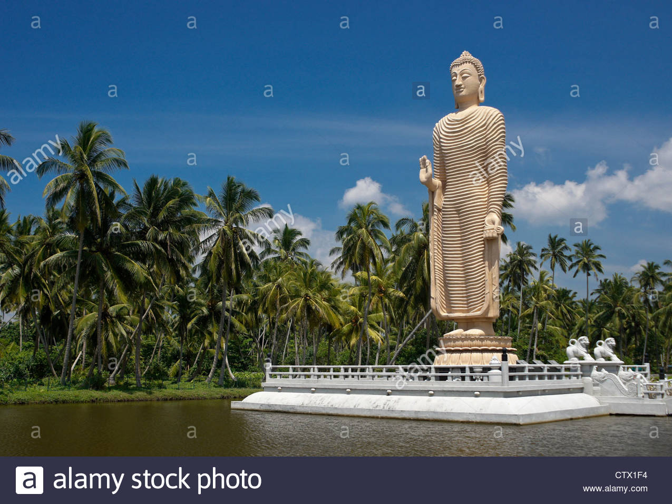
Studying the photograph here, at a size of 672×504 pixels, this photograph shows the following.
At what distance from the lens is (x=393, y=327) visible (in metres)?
65.1

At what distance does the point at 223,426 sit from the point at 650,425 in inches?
545

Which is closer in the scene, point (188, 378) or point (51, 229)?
point (51, 229)

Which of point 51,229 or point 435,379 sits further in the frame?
point 51,229

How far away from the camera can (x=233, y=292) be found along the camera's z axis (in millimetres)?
51133

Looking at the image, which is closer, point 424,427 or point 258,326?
point 424,427

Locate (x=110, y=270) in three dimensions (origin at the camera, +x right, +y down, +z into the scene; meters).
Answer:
(-12.61, 1.02, 35.46)

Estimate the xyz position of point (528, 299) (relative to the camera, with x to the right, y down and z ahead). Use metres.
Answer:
(18.32, 4.53, 60.37)

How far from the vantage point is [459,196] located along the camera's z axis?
93.1ft

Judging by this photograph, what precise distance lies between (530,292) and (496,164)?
1308 inches

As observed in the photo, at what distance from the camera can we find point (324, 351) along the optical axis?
6768 centimetres

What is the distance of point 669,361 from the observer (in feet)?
258

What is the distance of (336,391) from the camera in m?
25.9

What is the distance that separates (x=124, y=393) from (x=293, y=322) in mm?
17909

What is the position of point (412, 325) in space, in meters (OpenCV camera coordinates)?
(6.65, 6.36, 55.30)

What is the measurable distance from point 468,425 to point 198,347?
39986 millimetres

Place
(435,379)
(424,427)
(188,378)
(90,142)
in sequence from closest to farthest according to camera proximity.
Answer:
(424,427) < (435,379) < (90,142) < (188,378)

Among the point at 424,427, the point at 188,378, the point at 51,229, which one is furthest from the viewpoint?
the point at 188,378

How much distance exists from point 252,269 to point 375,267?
11.3 m

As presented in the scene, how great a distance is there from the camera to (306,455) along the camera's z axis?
48.2 feet

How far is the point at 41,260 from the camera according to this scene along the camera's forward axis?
37.4m

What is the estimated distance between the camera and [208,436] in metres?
18.9

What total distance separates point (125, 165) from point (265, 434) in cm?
2230
